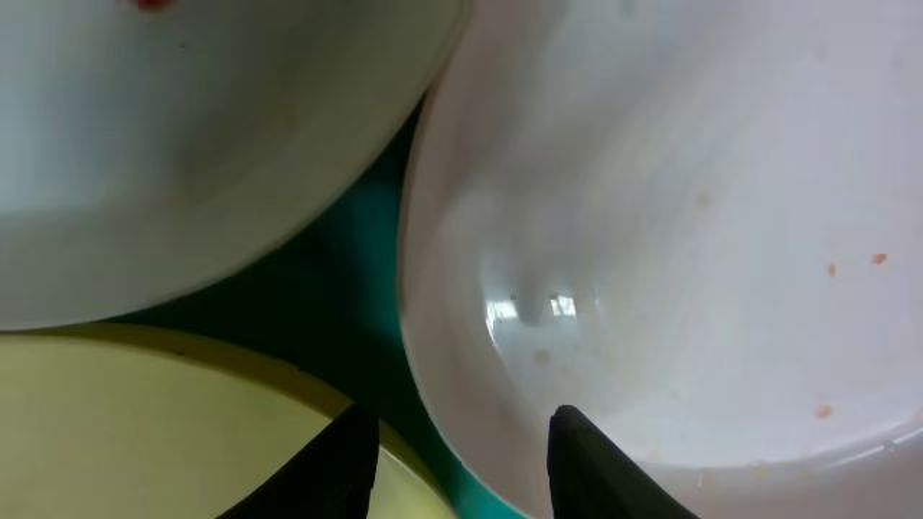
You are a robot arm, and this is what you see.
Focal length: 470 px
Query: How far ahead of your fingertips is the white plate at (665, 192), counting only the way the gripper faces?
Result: 0.022 meters
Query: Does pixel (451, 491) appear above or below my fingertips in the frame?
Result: Below
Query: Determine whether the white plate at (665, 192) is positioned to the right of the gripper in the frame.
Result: Yes
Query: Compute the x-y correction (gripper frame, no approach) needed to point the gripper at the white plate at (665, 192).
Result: 0.042 meters to the right and 0.043 meters up
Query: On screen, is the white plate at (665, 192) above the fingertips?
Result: Yes
